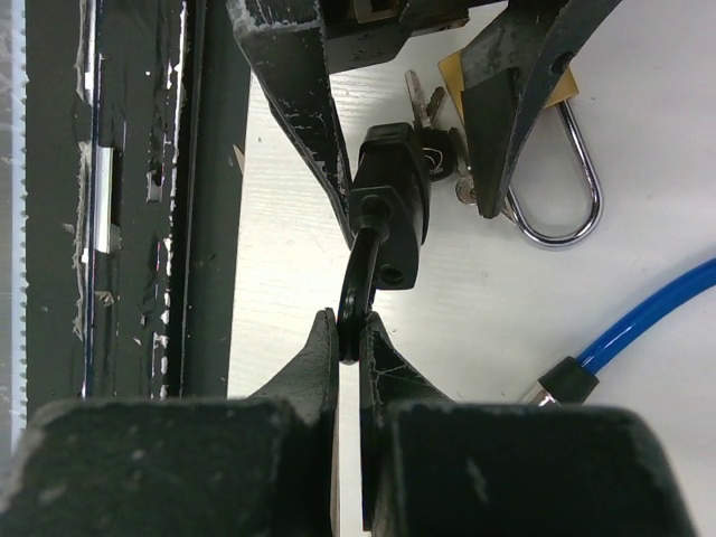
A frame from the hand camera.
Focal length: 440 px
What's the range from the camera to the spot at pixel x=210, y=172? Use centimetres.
approximately 29.2 cm
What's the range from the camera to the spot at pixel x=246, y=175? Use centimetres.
approximately 26.9 cm
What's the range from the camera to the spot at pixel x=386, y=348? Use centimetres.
approximately 10.8 cm
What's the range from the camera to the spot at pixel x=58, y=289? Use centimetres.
approximately 30.3 cm
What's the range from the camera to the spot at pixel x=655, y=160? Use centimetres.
approximately 22.1 cm
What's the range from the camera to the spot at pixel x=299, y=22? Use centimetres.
approximately 10.3 cm
